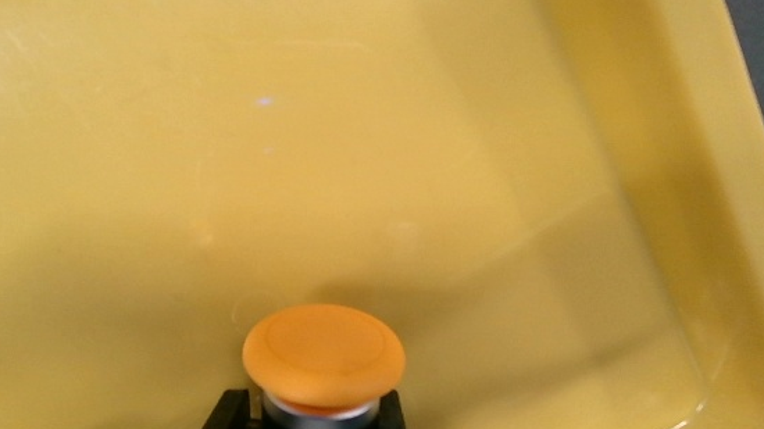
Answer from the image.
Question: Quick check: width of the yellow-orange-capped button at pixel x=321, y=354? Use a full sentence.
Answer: The yellow-orange-capped button at pixel x=321, y=354 measures 3.8 centimetres across.

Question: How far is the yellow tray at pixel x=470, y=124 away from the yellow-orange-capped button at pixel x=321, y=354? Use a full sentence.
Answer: Going straight from the yellow tray at pixel x=470, y=124 to the yellow-orange-capped button at pixel x=321, y=354 covers 7.4 centimetres.

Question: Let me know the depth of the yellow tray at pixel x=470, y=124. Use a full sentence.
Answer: The yellow tray at pixel x=470, y=124 sits 14.7 centimetres from the camera.

